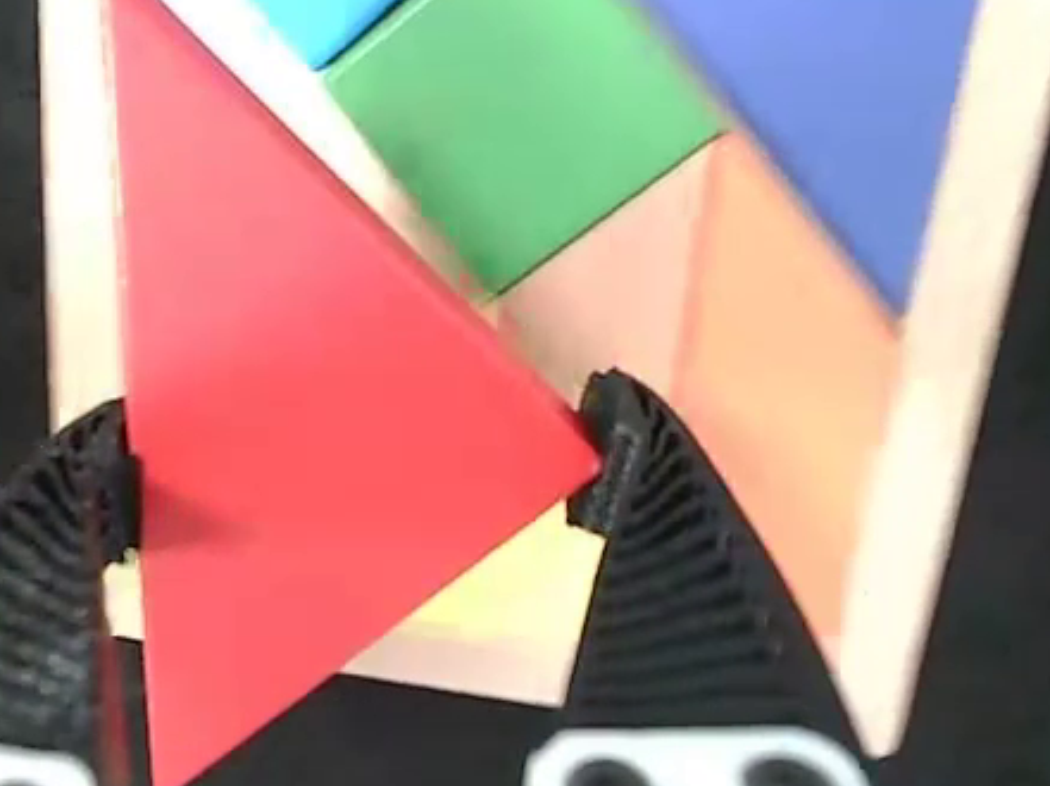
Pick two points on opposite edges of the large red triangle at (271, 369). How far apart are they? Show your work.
True span: about 4.3 cm
Endpoints: (126, 379), (511, 353)
Span in pixels = sqrt((511 - 126)^2 + (379 - 353)^2) = 386 px
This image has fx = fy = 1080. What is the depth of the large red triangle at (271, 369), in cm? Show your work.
Distance = focal length * true span / span in pixels = 1080 * 4.3 / 386 = 12.0 cm
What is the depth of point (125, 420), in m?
0.12
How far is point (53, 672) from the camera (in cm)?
8.7
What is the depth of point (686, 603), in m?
0.10
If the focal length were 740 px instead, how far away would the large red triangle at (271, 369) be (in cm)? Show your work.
Distance = focal length * true span / span in pixels = 740 * 4.3 / 386 = 8.2 cm
